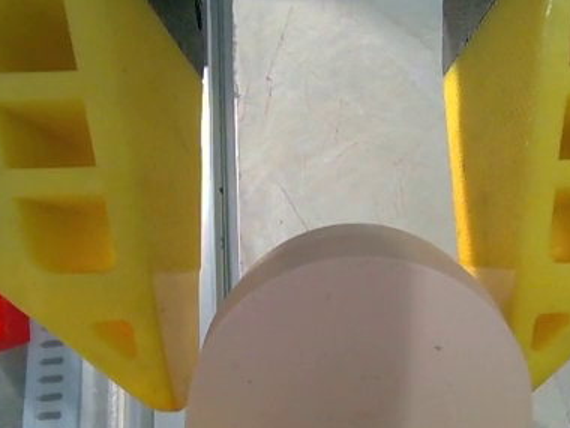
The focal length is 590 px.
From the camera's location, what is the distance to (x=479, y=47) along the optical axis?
0.086m

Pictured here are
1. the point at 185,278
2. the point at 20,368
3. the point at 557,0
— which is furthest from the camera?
the point at 20,368

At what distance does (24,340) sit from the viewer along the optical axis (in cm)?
37.6

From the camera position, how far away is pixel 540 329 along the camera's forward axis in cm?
7.5

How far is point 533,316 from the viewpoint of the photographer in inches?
2.83

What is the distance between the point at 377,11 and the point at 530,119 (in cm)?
32.2

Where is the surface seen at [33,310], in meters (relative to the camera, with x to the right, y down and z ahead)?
(-0.031, 0.012, 0.076)

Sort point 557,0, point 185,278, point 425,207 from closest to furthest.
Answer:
point 557,0 → point 185,278 → point 425,207

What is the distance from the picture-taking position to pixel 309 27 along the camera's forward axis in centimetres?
38.0

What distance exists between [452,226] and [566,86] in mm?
253

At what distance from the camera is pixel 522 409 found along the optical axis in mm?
63

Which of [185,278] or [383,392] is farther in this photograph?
[185,278]

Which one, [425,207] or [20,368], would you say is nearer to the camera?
[425,207]

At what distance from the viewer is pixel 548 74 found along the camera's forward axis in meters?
0.064

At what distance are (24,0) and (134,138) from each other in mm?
18

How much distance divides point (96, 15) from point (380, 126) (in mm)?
289

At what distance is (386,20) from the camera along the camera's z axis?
14.26 inches

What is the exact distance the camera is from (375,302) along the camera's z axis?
0.204 ft

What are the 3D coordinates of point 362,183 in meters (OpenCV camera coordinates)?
(0.044, -0.017, 0.335)

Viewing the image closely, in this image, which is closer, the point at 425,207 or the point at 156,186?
the point at 156,186

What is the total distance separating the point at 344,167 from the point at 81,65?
282mm

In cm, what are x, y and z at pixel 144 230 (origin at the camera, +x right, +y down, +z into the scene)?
(-1.7, 0.2, 7.2)

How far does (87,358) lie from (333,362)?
35mm
